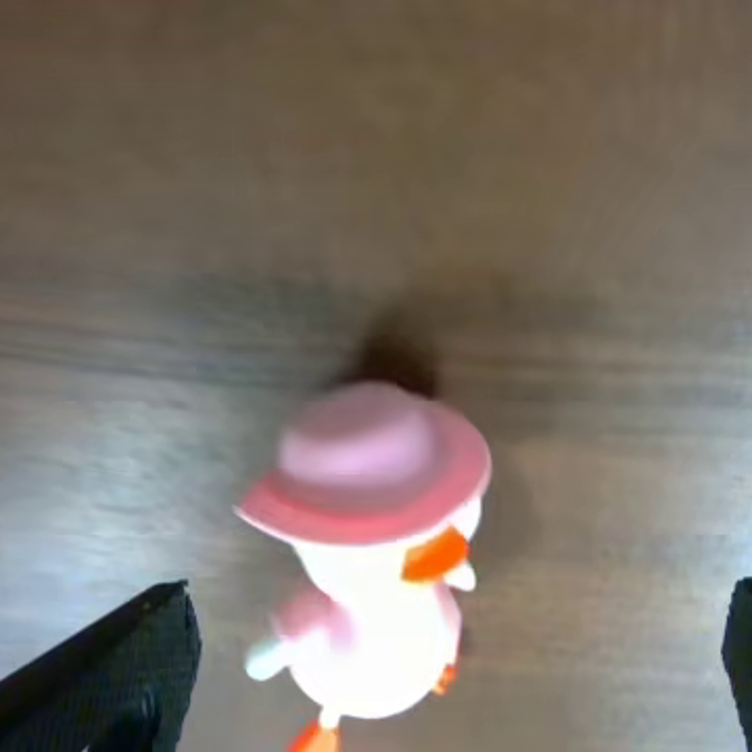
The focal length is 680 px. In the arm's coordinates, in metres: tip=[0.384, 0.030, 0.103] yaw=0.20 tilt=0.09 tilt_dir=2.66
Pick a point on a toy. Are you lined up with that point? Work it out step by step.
Toy: pixel (368, 498)
Where the gripper would land: (490, 344)
Gap right in the picture: about -0.027 m
Gap up in the picture: about -0.021 m
Picture right, in the arm's axes = (cos(yaw), sin(yaw)) = (cos(0.20), sin(0.20)) = (0.980, 0.199)
Picture up, in the arm's axes = (-sin(yaw), cos(yaw)) = (-0.199, 0.980)
Move = gap right * picture right + gap up * picture up = -0.027 * (0.980, 0.199) + (-0.021) * (-0.199, 0.980) = (-0.022, -0.026) m
Target = tip + move = (0.384, 0.030) + (-0.022, -0.026) = (0.362, 0.004) m
Distance to move = sqrt((-0.022)^2 + (-0.026)^2) = 0.034 m
Lined up (within 0.02 m)? 0.034 >= 0.02, so no
